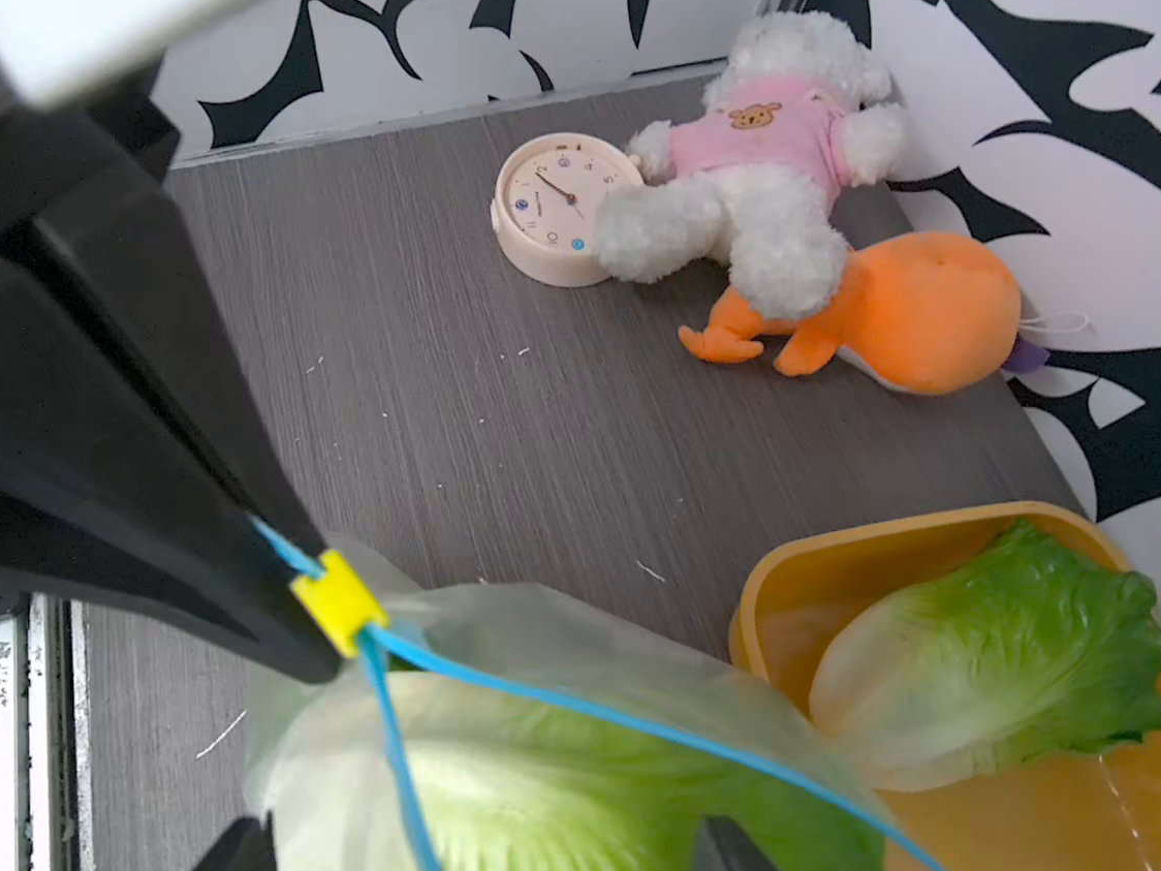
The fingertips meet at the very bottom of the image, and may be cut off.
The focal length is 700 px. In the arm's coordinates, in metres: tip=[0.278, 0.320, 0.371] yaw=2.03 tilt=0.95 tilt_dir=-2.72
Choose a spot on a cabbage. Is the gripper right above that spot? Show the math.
Cabbage: pixel (998, 665)
Spot straight below the gripper: (473, 847)
Offset right in the image ≈ 0.265 m
Offset up in the image ≈ 0.079 m
Image right, in the arm's axes = (cos(yaw), sin(yaw)) = (cos(2.03), sin(2.03)) = (-0.443, 0.896)
Image up, in the arm's axes = (-sin(yaw), cos(yaw)) = (-0.896, -0.443)
Move = offset right · image right + offset up · image up = 0.265 · (-0.443, 0.896) + 0.079 · (-0.896, -0.443) = (-0.188, 0.202) m
Target = tip + move = (0.278, 0.320) + (-0.188, 0.202) = (0.090, 0.522) m
Distance to move = √((-0.188)² + 0.202²) = 0.276 m
Lined up (within 0.02 m)? 0.276 ≥ 0.02, so no
